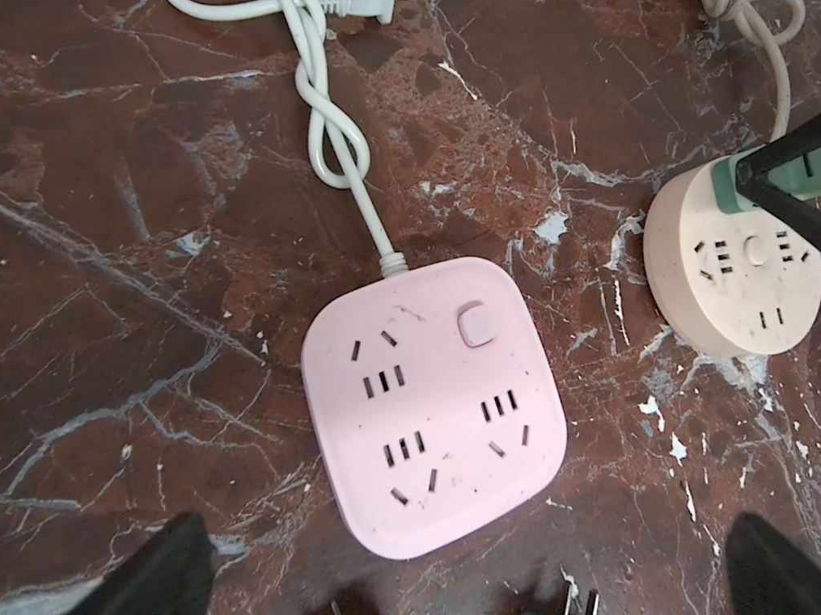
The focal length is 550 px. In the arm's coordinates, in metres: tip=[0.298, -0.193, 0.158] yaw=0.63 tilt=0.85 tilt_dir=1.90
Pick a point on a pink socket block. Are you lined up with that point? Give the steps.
Pink socket block: pixel (429, 386)
Where the gripper would land if it went straight down: (363, 496)
Gap right in the image ≈ 0.023 m
Gap up in the image ≈ 0.037 m
Image right, in the arm's axes = (cos(yaw), sin(yaw)) = (cos(0.63), sin(0.63)) = (0.808, 0.589)
Image up, in the arm's axes = (-sin(yaw), cos(yaw)) = (-0.589, 0.808)
Move = gap right × image right + gap up × image up = 0.023 × (0.808, 0.589) + 0.037 × (-0.589, 0.808) = (-0.003, 0.043) m
Goal = tip + move = (0.298, -0.193) + (-0.003, 0.043) = (0.295, -0.150) m
Distance to move = √((-0.003)² + 0.043²) = 0.043 m
Lined up (within 0.02 m)? 0.043 ≥ 0.02, so no
